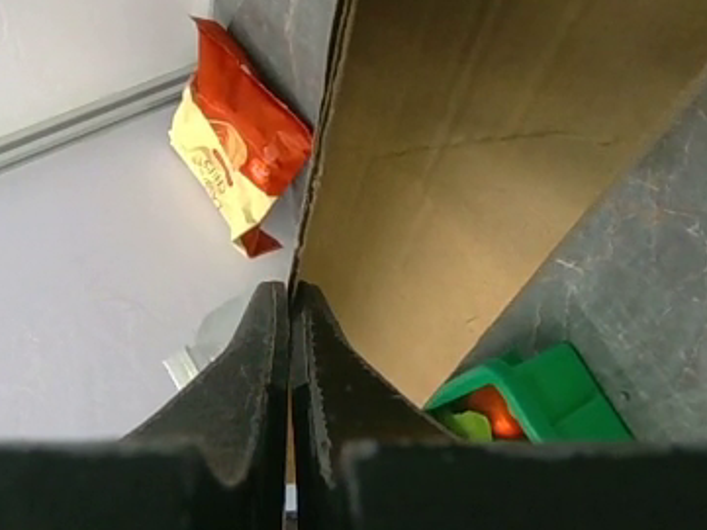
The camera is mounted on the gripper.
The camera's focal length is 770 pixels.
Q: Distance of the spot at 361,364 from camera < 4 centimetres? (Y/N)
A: N
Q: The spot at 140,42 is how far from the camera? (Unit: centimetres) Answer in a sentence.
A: Along the camera's viewing axis, the spot at 140,42 is 81.0 centimetres out.
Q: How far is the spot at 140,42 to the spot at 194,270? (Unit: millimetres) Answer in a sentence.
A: The 3D distance between the spot at 140,42 and the spot at 194,270 comes to 265 millimetres.
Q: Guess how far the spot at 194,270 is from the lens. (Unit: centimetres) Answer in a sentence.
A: The distance between the lens and the spot at 194,270 is 87.8 centimetres.
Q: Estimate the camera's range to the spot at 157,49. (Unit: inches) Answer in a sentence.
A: Measured from the camera, the spot at 157,49 is 33.3 inches away.
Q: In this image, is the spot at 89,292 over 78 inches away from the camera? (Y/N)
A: N
